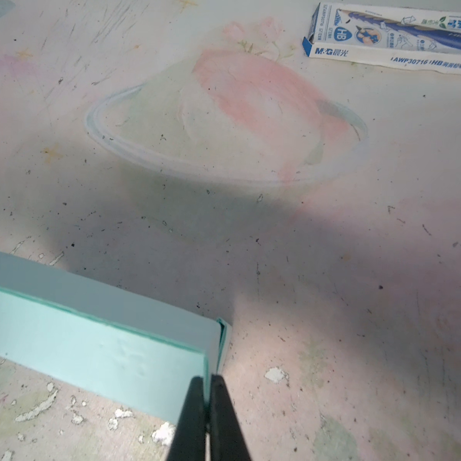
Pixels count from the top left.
Looking down the gripper's axis, the fingertips are behind the box at (411, 39) by 22.7 cm.
To face the box at (411, 39) head-on, the hand should translate 19.3 cm right and 13.5 cm up.
